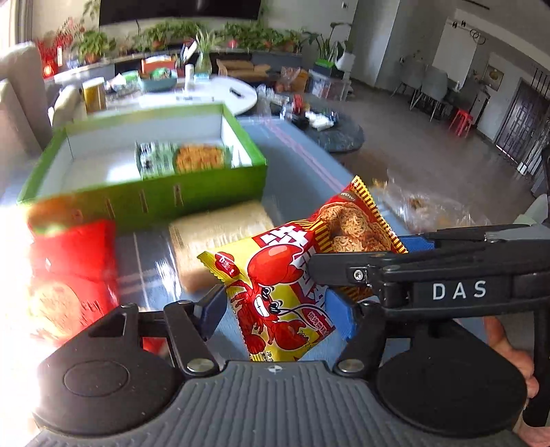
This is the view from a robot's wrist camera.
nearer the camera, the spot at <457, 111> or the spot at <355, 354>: the spot at <355, 354>
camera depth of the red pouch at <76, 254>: 0.17 metres
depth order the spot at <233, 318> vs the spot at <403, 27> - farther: the spot at <403, 27>
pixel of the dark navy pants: no dark navy pants visible
